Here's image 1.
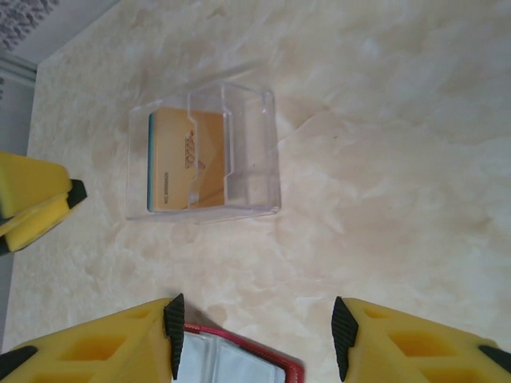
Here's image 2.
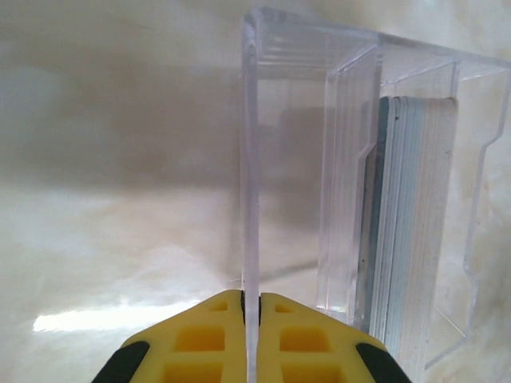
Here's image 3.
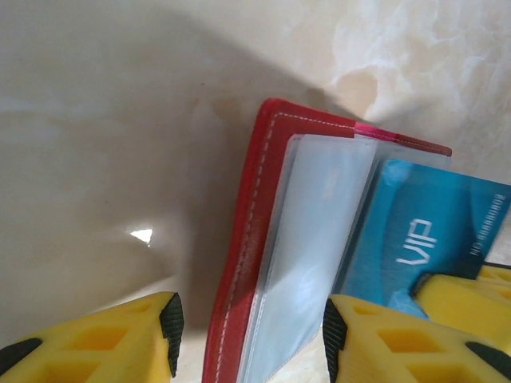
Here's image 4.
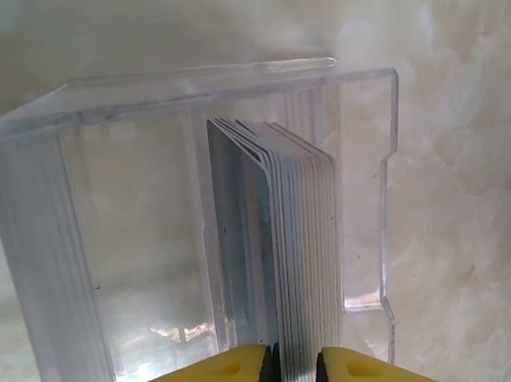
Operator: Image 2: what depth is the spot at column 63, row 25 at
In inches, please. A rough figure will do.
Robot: 4
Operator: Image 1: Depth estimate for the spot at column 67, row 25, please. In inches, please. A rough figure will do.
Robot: 22
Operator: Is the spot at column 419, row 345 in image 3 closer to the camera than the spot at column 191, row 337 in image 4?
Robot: yes
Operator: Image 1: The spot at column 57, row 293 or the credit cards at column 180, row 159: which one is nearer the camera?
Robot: credit cards at column 180, row 159
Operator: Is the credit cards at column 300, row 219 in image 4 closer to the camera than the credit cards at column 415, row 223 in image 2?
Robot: yes
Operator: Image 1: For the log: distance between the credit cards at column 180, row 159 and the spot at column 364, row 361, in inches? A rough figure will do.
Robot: 8
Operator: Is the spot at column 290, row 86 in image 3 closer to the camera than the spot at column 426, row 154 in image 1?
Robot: yes
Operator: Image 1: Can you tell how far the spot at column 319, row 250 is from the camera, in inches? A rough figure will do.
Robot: 9
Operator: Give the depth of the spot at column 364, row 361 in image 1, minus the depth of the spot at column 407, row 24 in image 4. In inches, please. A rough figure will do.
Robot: -5
